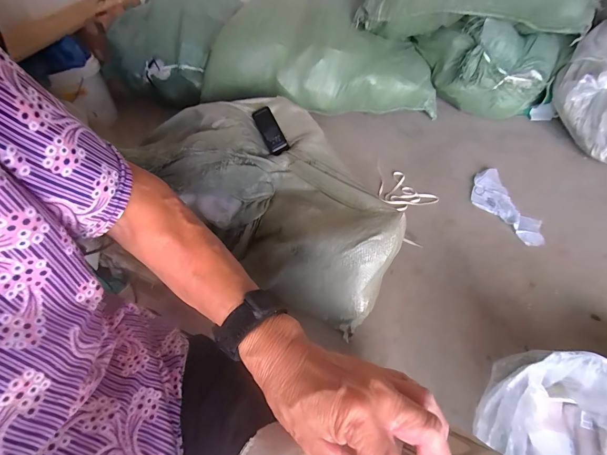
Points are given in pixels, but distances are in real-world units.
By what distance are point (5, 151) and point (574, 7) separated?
1441 millimetres

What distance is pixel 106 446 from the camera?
0.202 meters

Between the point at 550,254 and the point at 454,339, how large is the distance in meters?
0.346

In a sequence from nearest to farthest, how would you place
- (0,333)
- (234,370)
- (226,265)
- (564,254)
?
(0,333)
(226,265)
(234,370)
(564,254)

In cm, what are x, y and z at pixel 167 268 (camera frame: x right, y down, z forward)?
(-11.0, 3.3, 26.3)

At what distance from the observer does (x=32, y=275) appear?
199mm

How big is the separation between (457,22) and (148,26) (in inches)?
54.03

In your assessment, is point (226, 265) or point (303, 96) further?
point (303, 96)

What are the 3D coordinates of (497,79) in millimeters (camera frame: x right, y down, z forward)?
(684, -521, 1146)

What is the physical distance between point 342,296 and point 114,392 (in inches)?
19.36

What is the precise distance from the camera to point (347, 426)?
199 millimetres

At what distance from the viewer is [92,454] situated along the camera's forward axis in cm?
19.5

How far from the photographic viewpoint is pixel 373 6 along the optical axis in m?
1.157

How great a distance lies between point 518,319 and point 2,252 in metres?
0.866

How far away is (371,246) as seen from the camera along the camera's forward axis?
0.652 m

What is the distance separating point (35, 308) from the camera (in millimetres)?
203

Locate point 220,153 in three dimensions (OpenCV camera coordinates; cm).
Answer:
(-18.8, -16.8, 74.1)

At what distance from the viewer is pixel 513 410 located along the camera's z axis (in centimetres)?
49.1

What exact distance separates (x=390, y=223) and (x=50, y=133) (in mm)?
574

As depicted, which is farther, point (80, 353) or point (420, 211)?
point (420, 211)

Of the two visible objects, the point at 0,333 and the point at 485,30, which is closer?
the point at 0,333

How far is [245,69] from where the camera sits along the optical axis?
50.71 inches

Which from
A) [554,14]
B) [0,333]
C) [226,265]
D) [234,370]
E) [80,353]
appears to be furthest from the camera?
[554,14]
